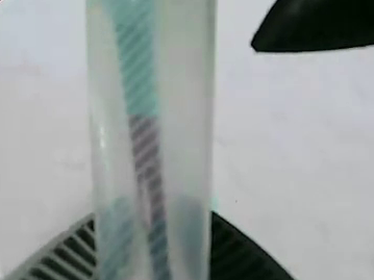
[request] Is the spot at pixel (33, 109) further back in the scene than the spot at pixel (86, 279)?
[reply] yes
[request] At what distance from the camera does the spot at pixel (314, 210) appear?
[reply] 275 millimetres
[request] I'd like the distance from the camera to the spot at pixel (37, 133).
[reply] 367 millimetres
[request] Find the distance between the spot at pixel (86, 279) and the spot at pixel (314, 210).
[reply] 201 millimetres
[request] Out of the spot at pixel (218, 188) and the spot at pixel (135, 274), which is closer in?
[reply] the spot at pixel (135, 274)
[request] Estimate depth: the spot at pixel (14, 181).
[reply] 342 millimetres
